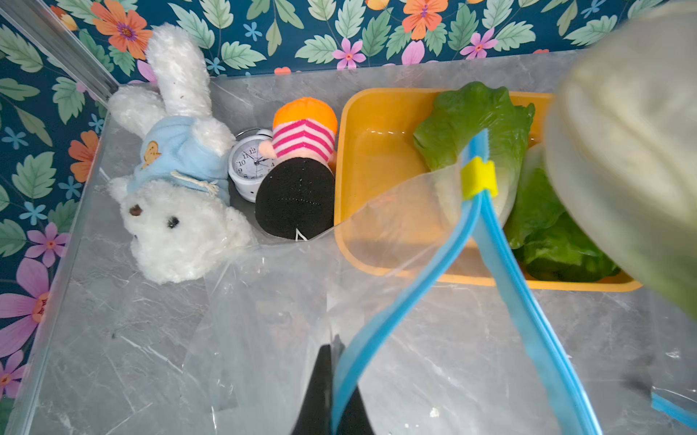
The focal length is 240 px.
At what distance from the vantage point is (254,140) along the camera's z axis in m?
0.36

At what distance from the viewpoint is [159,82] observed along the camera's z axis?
1.044 ft

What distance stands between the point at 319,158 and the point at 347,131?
0.07 m

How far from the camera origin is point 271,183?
0.28 m

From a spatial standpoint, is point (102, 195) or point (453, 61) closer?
point (102, 195)

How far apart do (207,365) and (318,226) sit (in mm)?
214

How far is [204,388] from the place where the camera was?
294 mm

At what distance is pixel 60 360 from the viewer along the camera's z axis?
0.31 metres

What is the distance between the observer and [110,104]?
0.35 metres

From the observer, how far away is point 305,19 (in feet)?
1.30

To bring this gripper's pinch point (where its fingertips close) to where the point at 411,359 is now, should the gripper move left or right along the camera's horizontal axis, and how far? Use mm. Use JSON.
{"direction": "right", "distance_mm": 92}

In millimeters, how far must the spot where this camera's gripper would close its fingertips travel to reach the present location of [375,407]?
250

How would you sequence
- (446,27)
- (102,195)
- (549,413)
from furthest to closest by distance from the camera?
(446,27), (102,195), (549,413)

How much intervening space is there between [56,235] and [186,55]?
1.161 feet

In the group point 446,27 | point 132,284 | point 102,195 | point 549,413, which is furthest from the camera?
point 446,27

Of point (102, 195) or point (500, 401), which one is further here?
point (102, 195)

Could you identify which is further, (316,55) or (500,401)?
(316,55)

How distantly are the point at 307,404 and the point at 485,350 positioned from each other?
32.0 cm

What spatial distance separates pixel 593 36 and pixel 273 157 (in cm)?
62.3

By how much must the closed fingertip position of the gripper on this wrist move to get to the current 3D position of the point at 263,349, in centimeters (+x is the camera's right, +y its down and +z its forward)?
(-9.4, 10.4, 21.3)

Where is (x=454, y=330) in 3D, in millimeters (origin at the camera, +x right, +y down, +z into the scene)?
(150, 133, 309)

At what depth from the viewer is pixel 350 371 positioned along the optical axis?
7.7 cm

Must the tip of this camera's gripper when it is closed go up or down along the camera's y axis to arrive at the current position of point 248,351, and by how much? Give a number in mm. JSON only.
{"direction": "down", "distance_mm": 106}

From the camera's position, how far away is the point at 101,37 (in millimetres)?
404

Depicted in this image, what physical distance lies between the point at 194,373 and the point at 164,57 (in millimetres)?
373

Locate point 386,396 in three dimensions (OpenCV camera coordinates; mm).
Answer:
(59, 197, 287)

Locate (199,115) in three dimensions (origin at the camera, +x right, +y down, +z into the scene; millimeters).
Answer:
(-182, -128, 321)
